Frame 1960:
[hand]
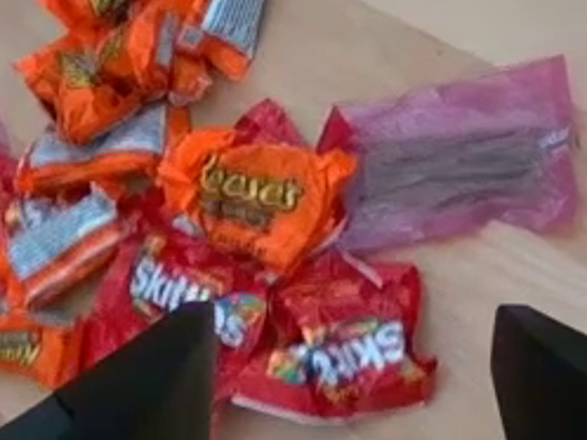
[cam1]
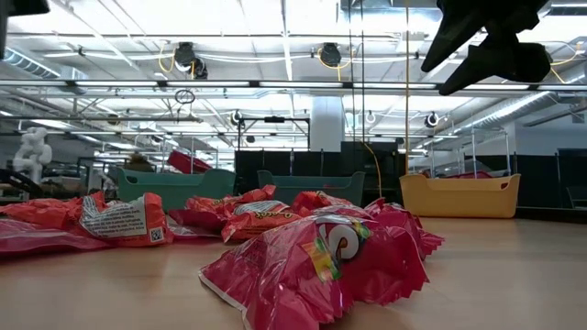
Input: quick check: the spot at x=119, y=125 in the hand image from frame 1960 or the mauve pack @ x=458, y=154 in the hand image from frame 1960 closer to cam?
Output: mauve pack @ x=458, y=154 in the hand image from frame 1960
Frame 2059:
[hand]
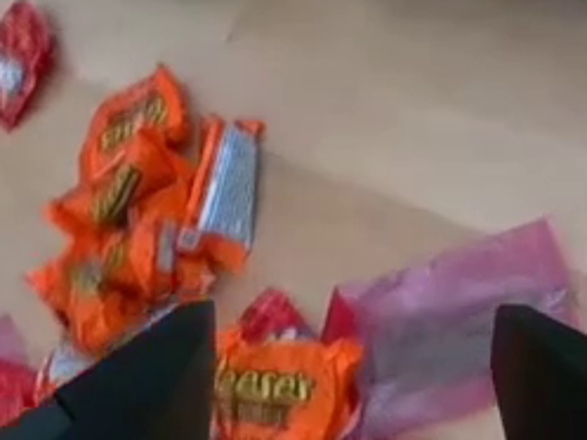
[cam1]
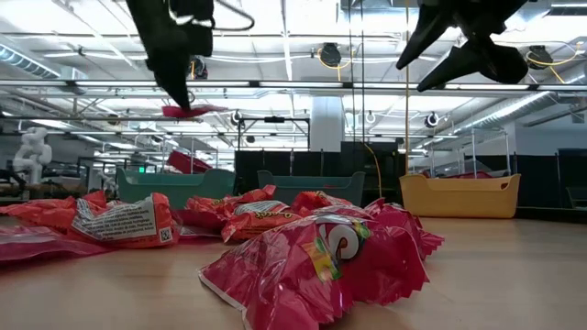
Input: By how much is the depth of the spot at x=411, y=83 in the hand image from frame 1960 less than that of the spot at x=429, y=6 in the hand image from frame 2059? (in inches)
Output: 2.2
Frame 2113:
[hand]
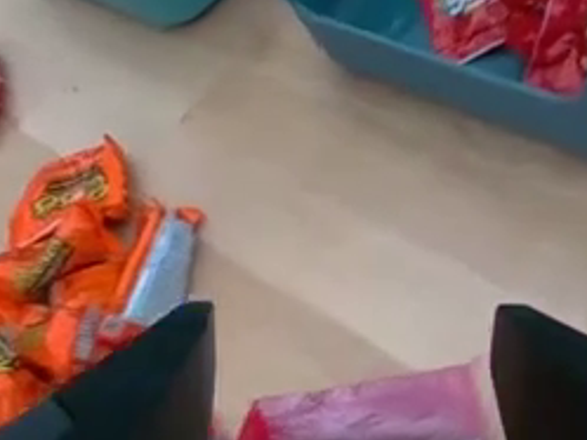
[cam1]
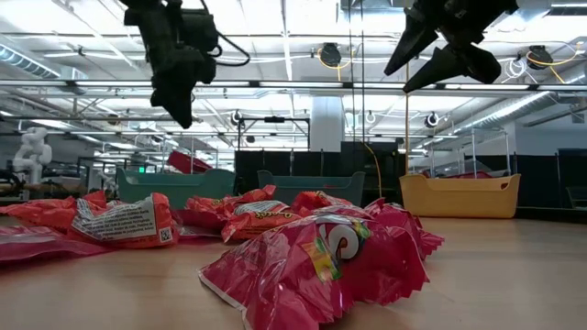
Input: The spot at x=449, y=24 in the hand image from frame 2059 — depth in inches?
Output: 13.7
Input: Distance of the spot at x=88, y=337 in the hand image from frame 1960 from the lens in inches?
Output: 12.1
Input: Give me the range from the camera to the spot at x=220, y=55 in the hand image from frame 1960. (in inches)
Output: 13.0
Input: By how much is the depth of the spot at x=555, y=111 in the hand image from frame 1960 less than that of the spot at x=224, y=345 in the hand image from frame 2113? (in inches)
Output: 2.5
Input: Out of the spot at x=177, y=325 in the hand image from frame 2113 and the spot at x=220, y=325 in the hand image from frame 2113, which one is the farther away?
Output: spot at x=220, y=325 in the hand image from frame 2113
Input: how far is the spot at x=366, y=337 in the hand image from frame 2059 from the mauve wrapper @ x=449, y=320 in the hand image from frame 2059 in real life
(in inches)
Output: 1.3
